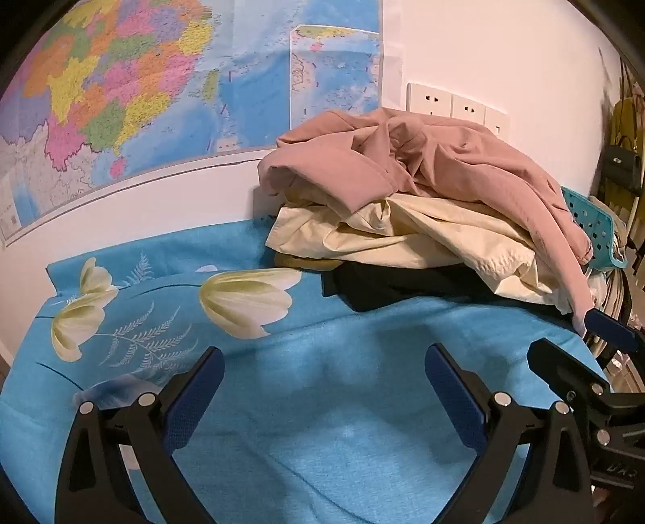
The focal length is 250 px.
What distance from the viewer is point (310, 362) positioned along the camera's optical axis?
9.21 inches

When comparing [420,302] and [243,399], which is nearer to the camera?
[243,399]

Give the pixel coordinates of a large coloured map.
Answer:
(141, 101)

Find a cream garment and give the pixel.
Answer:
(423, 238)

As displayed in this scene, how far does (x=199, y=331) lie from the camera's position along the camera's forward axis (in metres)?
0.255

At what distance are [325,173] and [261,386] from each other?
0.668ft

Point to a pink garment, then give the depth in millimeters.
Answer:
[444, 161], 239 millimeters

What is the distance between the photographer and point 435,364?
96 mm

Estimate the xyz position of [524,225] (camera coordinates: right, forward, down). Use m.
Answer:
(0.208, 0.191, -0.052)

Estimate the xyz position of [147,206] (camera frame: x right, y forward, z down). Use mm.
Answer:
(-283, 314, -110)

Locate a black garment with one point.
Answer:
[387, 286]

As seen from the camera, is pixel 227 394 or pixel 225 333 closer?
pixel 227 394

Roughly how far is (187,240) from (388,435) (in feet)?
1.237

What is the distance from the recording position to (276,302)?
0.976 feet

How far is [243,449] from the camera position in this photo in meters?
0.158

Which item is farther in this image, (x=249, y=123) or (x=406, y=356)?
(x=249, y=123)

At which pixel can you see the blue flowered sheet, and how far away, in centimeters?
[315, 403], 19.8 centimeters

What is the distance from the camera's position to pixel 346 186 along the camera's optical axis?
21.2cm

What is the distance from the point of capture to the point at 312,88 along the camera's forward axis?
0.270 metres

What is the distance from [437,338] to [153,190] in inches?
17.50

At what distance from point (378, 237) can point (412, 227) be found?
0.038 meters

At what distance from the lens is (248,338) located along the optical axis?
0.255 metres
